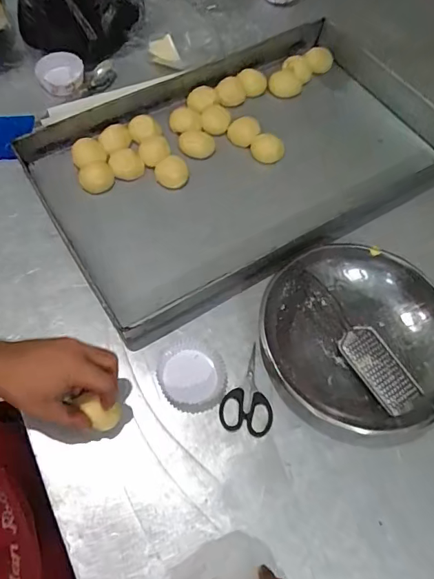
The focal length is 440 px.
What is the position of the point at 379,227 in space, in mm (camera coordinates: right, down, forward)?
(241, -93, 693)

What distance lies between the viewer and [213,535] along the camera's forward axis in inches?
19.06

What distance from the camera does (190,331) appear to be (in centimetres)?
58.0

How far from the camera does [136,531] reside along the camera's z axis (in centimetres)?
47.8

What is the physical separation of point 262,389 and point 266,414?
0.031 m

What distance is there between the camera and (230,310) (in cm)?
59.4

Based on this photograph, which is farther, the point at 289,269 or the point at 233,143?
the point at 233,143

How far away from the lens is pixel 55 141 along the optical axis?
0.657 meters

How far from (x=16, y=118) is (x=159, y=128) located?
0.237m

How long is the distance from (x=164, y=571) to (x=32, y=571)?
5.66 inches

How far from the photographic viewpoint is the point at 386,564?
19.46 inches

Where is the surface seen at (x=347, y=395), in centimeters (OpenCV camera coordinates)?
(15.9, 13.2, 56.6)

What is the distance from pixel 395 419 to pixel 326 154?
41.7 centimetres

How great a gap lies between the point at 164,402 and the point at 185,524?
0.449 feet

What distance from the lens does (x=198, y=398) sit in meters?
0.548

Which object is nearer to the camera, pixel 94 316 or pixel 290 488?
pixel 290 488

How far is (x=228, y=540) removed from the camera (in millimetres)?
484

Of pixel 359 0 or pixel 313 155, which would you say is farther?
pixel 359 0

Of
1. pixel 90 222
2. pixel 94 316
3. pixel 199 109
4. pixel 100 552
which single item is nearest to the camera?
pixel 100 552

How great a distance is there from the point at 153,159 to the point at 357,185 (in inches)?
12.59

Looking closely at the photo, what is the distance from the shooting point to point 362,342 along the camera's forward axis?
582 mm

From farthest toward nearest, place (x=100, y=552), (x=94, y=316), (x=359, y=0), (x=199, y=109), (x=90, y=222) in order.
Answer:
1. (x=359, y=0)
2. (x=199, y=109)
3. (x=90, y=222)
4. (x=94, y=316)
5. (x=100, y=552)

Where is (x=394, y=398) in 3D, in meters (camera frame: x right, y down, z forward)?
(0.212, 0.132, 0.558)
